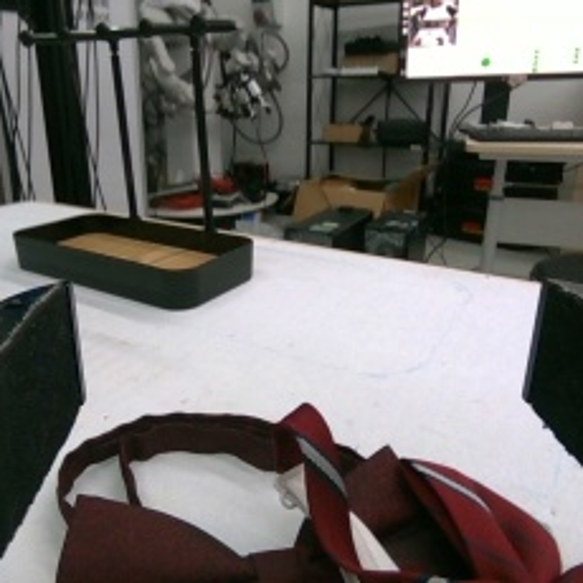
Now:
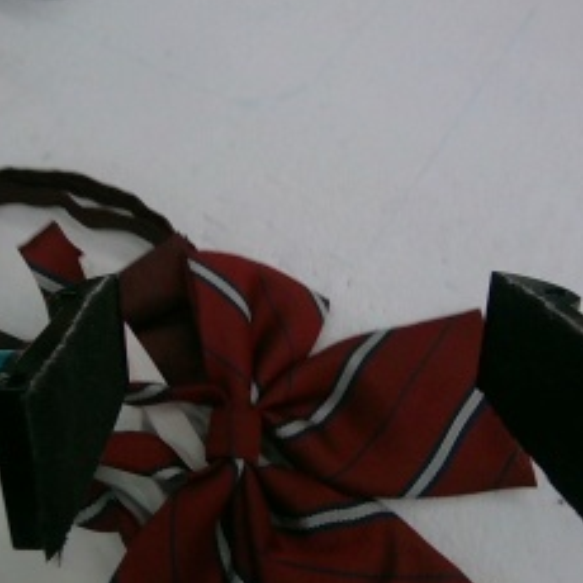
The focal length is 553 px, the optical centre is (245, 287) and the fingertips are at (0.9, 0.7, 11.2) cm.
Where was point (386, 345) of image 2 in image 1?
out of view
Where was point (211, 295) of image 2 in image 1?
[454, 496]
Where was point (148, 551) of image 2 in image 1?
out of view
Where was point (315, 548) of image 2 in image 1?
out of view
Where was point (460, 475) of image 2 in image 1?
out of view
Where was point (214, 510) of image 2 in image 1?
out of view
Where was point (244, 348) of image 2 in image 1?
[509, 546]
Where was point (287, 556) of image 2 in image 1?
out of view
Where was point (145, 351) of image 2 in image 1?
[386, 551]
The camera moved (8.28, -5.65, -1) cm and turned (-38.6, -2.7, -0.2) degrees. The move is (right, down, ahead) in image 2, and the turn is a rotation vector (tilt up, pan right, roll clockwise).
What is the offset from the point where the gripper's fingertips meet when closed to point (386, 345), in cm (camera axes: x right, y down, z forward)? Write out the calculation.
Same point in image 1: out of view, so can't triangulate
Depth by eye ≈ 18.7 cm
Right of the camera = (x - centre x) · depth / focal length = (386 - 245) · 18.7 / 553 = 4.8 cm
Down from the camera = (y - centre y) · depth / focal length = (345 - 287) · 18.7 / 553 = 2.0 cm
Offset = (right, down, depth) - fingertips = (4.8, 2.0, 18.7) - (0.9, 0.7, 11.2) = (3.9, 1.3, 7.5) cm
Between the fingers? no
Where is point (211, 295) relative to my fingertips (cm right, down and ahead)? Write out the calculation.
Same point in image 1: (454, 496)
Lens distortion: small
Corrected for the turn = (454, 496) rotated by (38.6, 2.7, 0.2) degrees = (481, 109)
Shift in x = 481 - 211 = 270 px
Pixels from centre = 481 - 245 = 236 px
Depth = (focal length · move right - pixels from centre · move ahead) / shift = (553 · 8.28 - 236 · (-1)) / 270 = (4578.84 - (-236)) / 270 = 4814.84 / 270 = 17.8 cm
Right of the camera = (x - centre x) · depth / focal length = (211 - 245) · 17.8 / 553 = -1.1 cm
Down from the camera = (y - centre y) · depth / focal length = (295 - 287) · 17.8 / 553 = 0.3 cm
Offset = (right, down, depth) - fingertips = (-1.1, 0.3, 17.8) - (0.9, 0.7, 11.2) = (-2.0, -0.4, 6.6) cm
Between the fingers? no
